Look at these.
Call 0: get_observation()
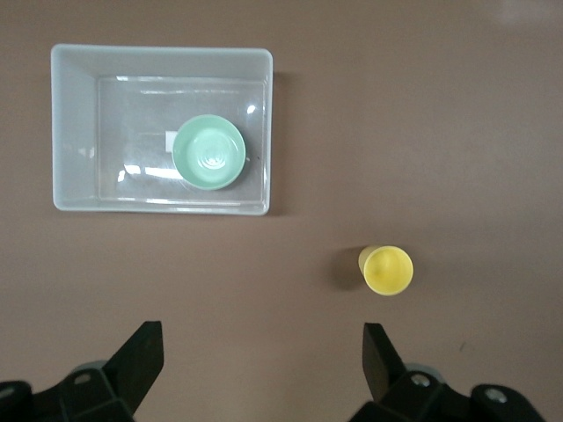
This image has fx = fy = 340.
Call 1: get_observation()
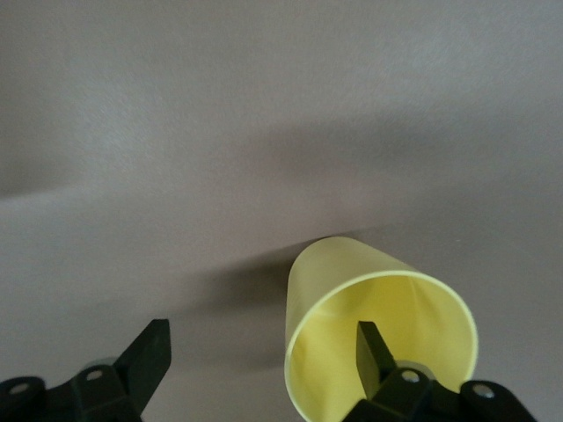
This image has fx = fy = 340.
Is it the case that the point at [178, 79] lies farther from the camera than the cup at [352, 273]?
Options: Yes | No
Yes

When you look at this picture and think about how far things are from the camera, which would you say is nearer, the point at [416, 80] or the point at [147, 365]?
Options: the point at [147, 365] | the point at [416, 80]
the point at [147, 365]

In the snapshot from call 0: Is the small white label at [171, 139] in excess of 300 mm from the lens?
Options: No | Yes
Yes

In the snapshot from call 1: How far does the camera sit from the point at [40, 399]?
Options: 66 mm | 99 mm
99 mm

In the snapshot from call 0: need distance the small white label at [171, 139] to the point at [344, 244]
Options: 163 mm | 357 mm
357 mm

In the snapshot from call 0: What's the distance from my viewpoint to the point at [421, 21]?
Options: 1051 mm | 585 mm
585 mm

